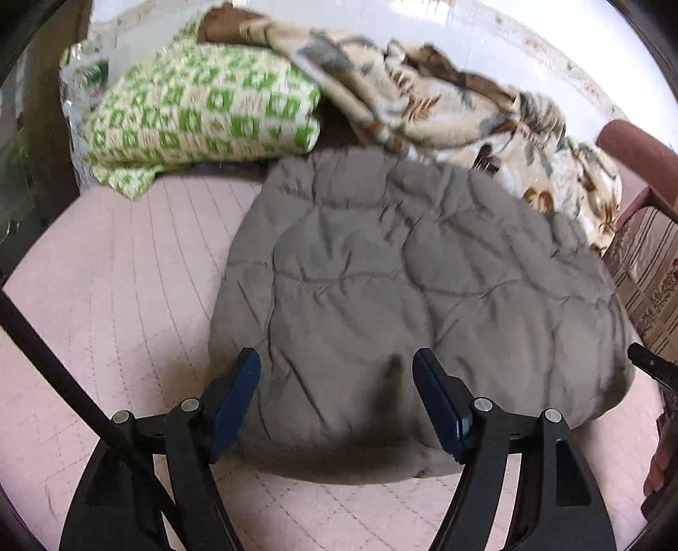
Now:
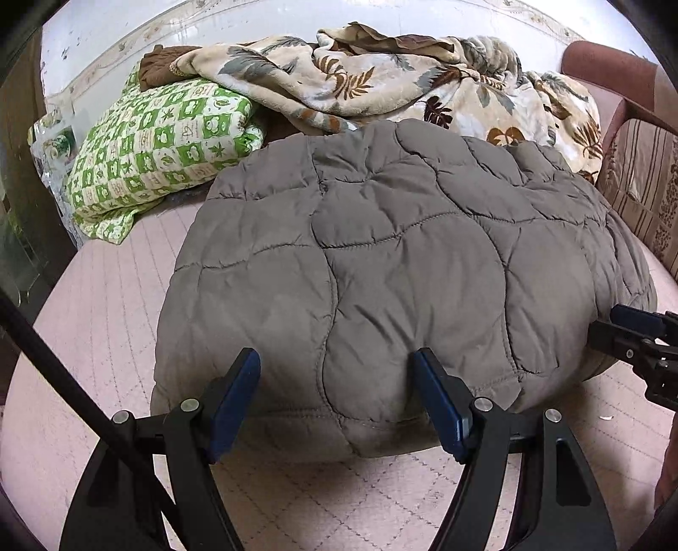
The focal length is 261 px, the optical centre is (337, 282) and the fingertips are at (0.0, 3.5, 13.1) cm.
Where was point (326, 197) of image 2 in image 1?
[414, 232]
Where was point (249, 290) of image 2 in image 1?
[347, 318]
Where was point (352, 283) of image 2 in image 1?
[450, 332]
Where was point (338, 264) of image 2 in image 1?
[436, 309]
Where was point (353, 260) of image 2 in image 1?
[449, 308]
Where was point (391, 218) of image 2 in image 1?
[479, 275]
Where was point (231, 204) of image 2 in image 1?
[300, 203]
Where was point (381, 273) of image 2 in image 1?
[473, 326]
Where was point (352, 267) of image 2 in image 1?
[449, 315]
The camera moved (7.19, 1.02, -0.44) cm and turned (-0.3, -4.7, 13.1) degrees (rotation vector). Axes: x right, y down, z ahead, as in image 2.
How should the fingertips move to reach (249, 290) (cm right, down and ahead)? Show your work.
Same point in image 1: (347, 318)
Lens distortion: small
Without the rotation = (347, 318) rotated by (0.3, 4.7, -13.1) degrees = (376, 311)
Shift in x = 376 - 249 = 127 px
Pixels from centre = 376 - 337 = 39 px
Depth = (focal length * move right - pixels from centre * move ahead) / shift = (261 * 7.19 - 39 * (-0.44)) / 127 = (1876.59 - (-17.16)) / 127 = 1893.75 / 127 = 14.9 cm
Right of the camera: about -5.3 cm
Down from the camera: about 0.5 cm
From the fingertips = (right, down, depth) - fingertips = (-5.3, 0.5, 14.9) - (0.0, 3.5, 13.1) = (-5.3, -3.0, 1.8) cm
Between the fingers? no
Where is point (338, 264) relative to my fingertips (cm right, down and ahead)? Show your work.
Same point in image 1: (436, 309)
Lens distortion: small
Without the rotation = (436, 309) rotated by (0.3, 4.7, -13.1) degrees = (465, 282)
Shift in x = 465 - 338 = 127 px
Pixels from centre = 465 - 337 = 128 px
Depth = (focal length * move right - pixels from centre * move ahead) / shift = (261 * 7.19 - 128 * (-0.44)) / 127 = (1876.59 - (-56.32)) / 127 = 1932.91 / 127 = 15.2 cm
Right of the camera = (x - centre x) * depth / focal length = (338 - 337) * 15.2 / 261 = 0.1 cm
Down from the camera = (y - centre y) * depth / focal length = (264 - 282) * 15.2 / 261 = -1.0 cm
From the fingertips = (right, down, depth) - fingertips = (0.1, -1.0, 15.2) - (0.0, 3.5, 13.1) = (0.1, -4.5, 2.1) cm
Between the fingers? no
